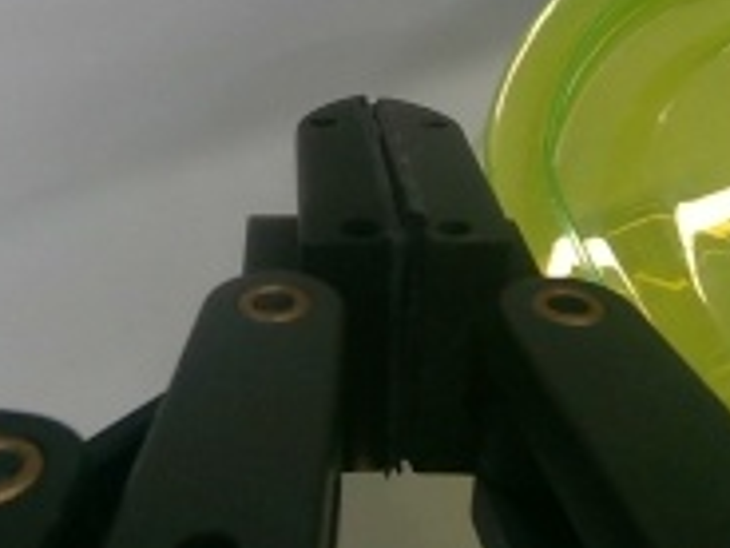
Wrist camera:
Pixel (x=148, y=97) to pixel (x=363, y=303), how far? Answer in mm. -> 100
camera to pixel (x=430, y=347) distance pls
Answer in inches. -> 3.4
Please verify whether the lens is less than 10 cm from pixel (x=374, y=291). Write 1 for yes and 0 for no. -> 1
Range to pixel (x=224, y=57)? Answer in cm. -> 17.3
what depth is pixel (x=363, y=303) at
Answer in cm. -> 8.6
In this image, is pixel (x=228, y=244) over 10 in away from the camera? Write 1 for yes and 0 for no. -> 0
